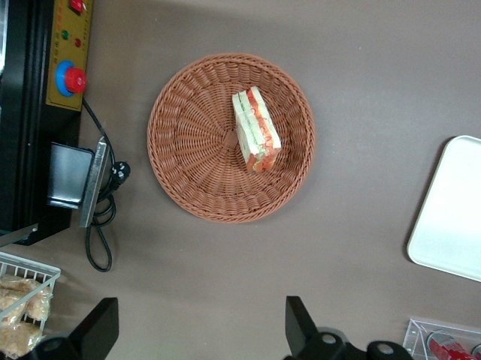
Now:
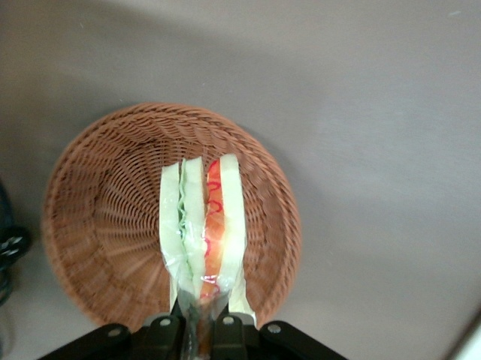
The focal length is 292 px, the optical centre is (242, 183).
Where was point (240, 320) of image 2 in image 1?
on the gripper
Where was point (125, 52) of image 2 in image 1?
[185, 32]
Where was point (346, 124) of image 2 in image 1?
[329, 59]
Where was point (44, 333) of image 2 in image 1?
[141, 240]
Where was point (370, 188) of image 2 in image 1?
[350, 97]
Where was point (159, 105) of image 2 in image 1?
[218, 55]
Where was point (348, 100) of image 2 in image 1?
[327, 44]
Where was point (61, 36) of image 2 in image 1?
[142, 27]
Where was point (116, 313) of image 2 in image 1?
[199, 203]
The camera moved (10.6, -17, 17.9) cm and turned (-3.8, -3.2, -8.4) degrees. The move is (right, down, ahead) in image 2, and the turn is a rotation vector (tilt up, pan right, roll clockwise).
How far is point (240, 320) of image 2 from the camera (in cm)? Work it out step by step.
Match in image 1: it moves with the camera, so can't triangulate
Depth by eye ≈ 11.7 cm
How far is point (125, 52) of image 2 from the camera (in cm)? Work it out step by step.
Match in image 1: (185, 32)
Lens distortion: small
Without the rotation = (185, 32) rotated by (3.8, 3.2, 8.4) degrees = (225, 2)
Shift in x = 225 - 125 = 100 px
Pixels from centre = 225 - 242 = -17 px
Depth = (focal length * move right - pixels from centre * move ahead) / shift = (292 * 10.6 - (-17) * 17.9) / 100 = (3095.2 - (-304.3)) / 100 = 3399.5 / 100 = 34.0 cm
